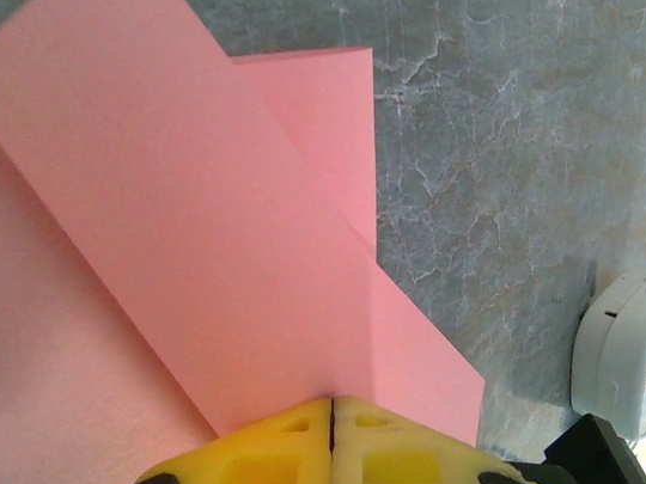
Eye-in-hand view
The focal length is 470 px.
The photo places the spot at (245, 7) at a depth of 81 mm.
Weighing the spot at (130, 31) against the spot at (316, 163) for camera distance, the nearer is the spot at (130, 31).
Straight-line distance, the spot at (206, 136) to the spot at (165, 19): 17 mm.
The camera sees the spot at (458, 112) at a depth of 137 mm.
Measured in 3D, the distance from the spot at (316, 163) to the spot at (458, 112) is 63 mm.
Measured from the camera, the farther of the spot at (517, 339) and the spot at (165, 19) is the spot at (517, 339).
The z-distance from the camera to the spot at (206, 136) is 72 mm.
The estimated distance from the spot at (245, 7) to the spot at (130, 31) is 24 mm.
